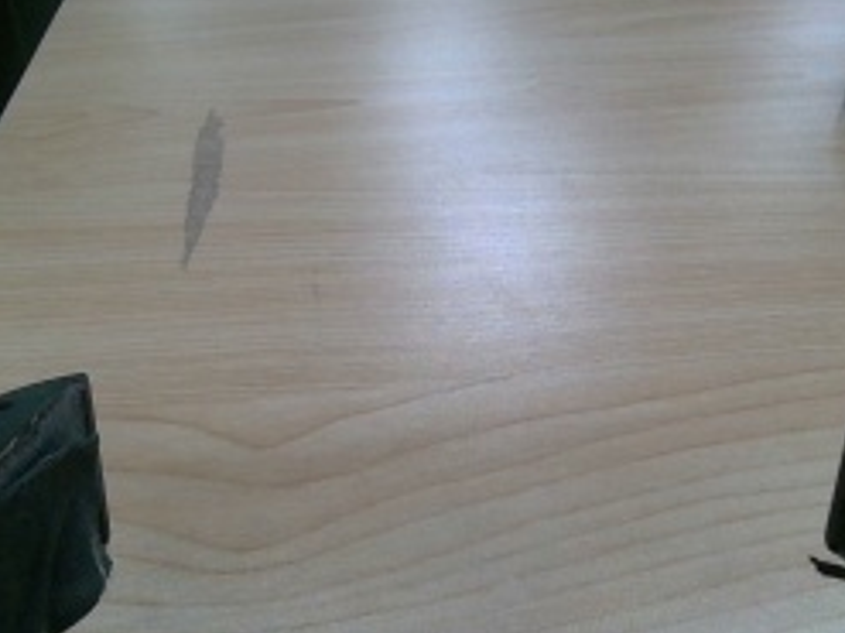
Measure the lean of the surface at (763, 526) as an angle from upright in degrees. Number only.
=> 90
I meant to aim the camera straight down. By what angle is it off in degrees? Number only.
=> 50
